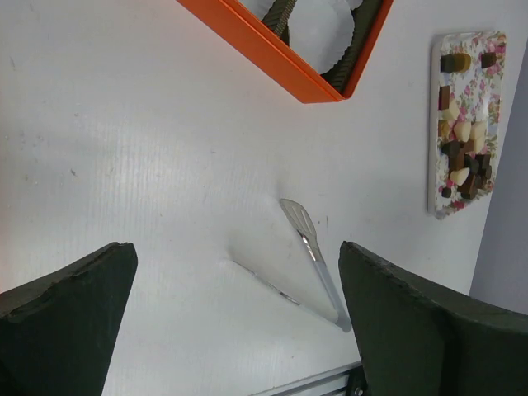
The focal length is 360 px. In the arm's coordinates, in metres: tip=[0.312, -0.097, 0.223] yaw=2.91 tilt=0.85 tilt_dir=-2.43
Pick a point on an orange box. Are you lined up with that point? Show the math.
Orange box: pixel (267, 45)
Spot straight below the gripper: (107, 179)
Offset right in the picture ≈ 0.136 m
Offset up in the picture ≈ 0.116 m
Picture right, in the arm's axes = (cos(yaw), sin(yaw)) = (cos(2.91), sin(2.91)) = (-0.973, 0.230)
Picture up, in the arm's axes = (-sin(yaw), cos(yaw)) = (-0.230, -0.973)
Move = offset right × picture right + offset up × picture up = 0.136 × (-0.973, 0.230) + 0.116 × (-0.230, -0.973) = (-0.159, -0.082) m
Goal = tip + move = (0.312, -0.097) + (-0.159, -0.082) = (0.153, -0.179) m
Length of the move = √((-0.159)² + (-0.082)²) = 0.179 m
Lined up (within 0.02 m)? 0.179 ≥ 0.02, so no
